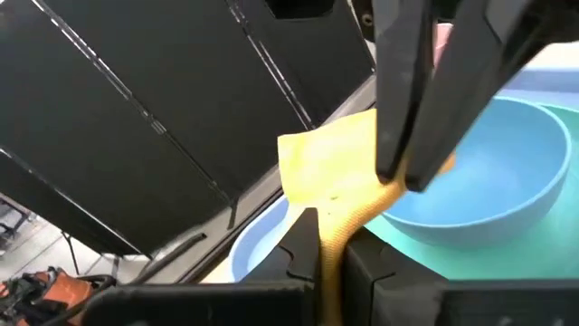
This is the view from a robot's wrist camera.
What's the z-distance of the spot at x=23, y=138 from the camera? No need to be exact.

1.9 meters.

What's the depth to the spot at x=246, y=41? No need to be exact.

2.0 meters.

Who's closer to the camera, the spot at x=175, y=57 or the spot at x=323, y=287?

The spot at x=323, y=287.

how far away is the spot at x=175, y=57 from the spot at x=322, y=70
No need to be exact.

1.1 meters.

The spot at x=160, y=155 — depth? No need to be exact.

2.2 meters.

